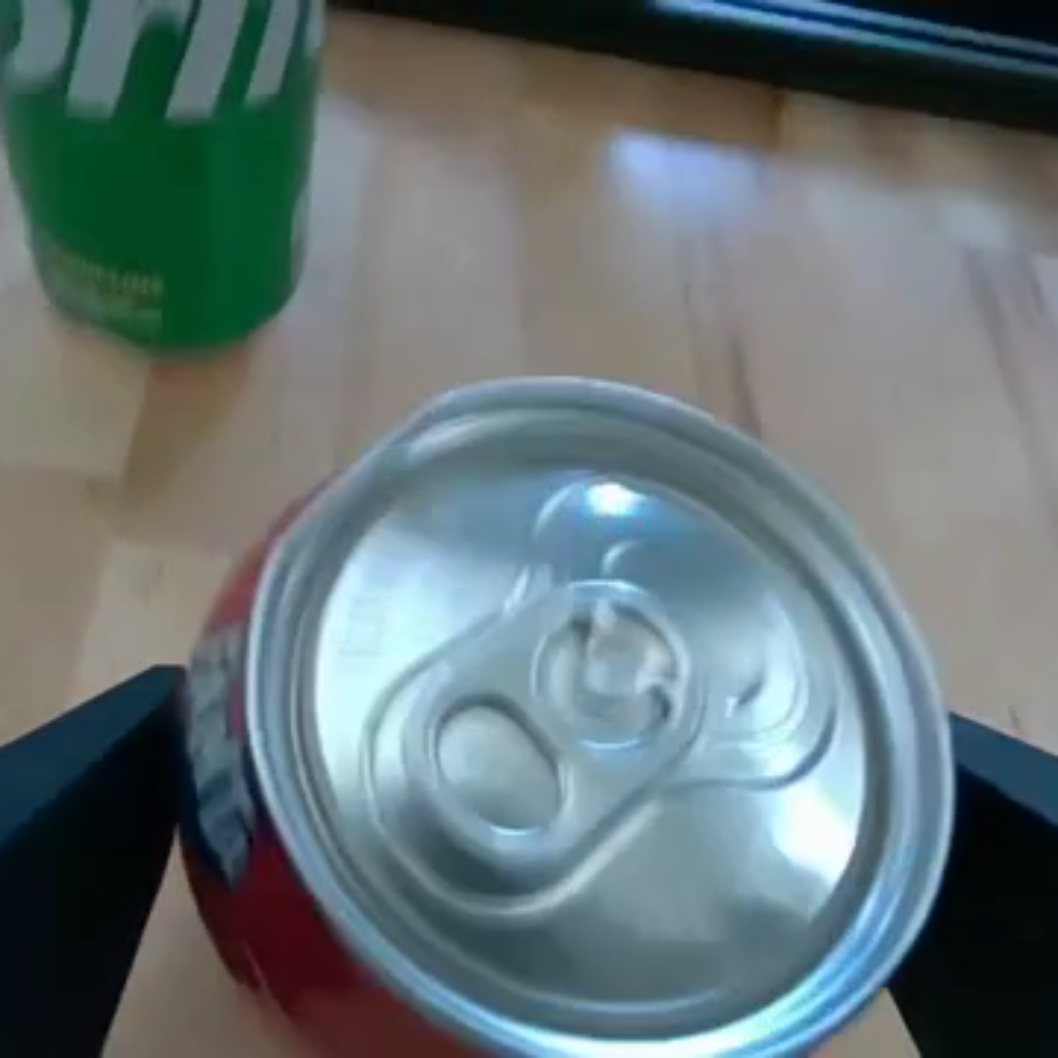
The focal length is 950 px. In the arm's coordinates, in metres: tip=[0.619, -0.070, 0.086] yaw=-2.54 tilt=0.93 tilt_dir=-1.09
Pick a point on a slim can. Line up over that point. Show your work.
Slim can: at (571, 806)
Where the gripper would land: (481, 704)
Gap right in the picture ~ -0.001 m
Gap up in the picture ~ -0.021 m
Picture right, in the arm's axes = (cos(yaw), sin(yaw)) = (cos(-2.54), sin(-2.54)) = (-0.824, -0.566)
Picture up, in the arm's axes = (-sin(yaw), cos(yaw)) = (0.566, -0.824)
Move = gap right * picture right + gap up * picture up = -0.001 * (-0.824, -0.566) + (-0.021) * (0.566, -0.824) = (-0.011, 0.018) m
Goal = tip + move = (0.619, -0.070) + (-0.011, 0.018) = (0.608, -0.052) m
Length of the move = sqrt((-0.011)**2 + 0.018**2) = 0.021 m
Lined up before moving (within 0.02 m)? 0.021 >= 0.02, so no
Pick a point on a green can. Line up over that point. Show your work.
Green can: at (154, 89)
Where the gripper would land: (481, 704)
Gap right in the picture ~ -0.051 m
Gap up in the picture ~ 0.111 m
Picture right, in the arm's axes = (cos(yaw), sin(yaw)) = (cos(-2.54), sin(-2.54)) = (-0.824, -0.566)
Picture up, in the arm's axes = (-sin(yaw), cos(yaw)) = (0.566, -0.824)
Move = gap right * picture right + gap up * picture up = -0.051 * (-0.824, -0.566) + 0.111 * (0.566, -0.824) = (0.105, -0.063) m
Goal = tip + move = (0.619, -0.070) + (0.105, -0.063) = (0.724, -0.133) m
Length of the move = sqrt(0.105**2 + (-0.063)**2) = 0.122 m
Lined up before moving (within 0.02 m)? 0.122 >= 0.02, so no
